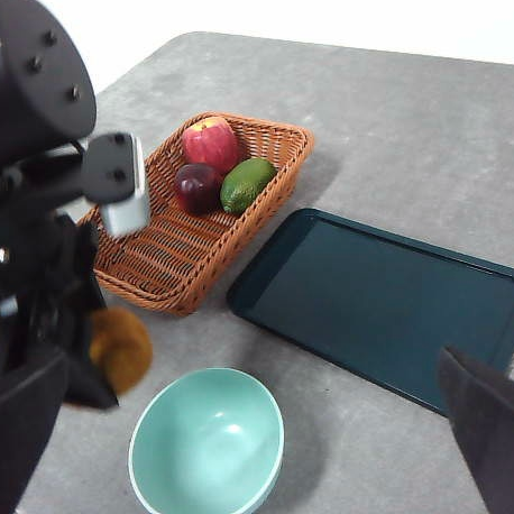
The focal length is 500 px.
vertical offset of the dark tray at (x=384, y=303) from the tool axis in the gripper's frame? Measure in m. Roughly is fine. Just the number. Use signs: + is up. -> -0.16
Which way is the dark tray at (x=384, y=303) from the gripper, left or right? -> right
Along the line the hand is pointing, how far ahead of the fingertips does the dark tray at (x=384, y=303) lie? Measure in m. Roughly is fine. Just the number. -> 0.33
